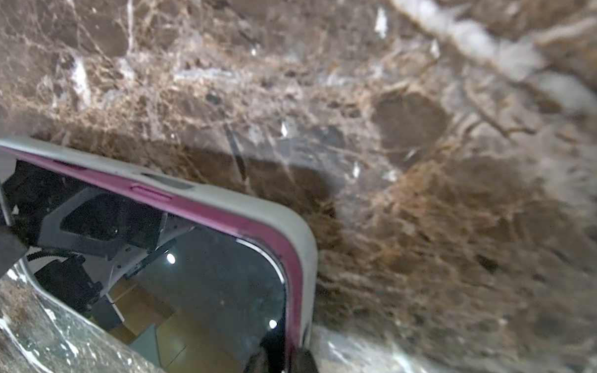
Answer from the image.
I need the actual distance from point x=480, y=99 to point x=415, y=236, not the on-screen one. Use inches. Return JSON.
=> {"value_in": 1.3}
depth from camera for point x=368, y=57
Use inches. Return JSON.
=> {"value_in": 3.0}
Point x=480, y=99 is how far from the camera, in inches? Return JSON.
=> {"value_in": 2.8}
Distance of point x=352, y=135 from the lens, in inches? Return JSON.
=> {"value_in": 3.3}
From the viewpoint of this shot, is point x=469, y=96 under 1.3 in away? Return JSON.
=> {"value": false}
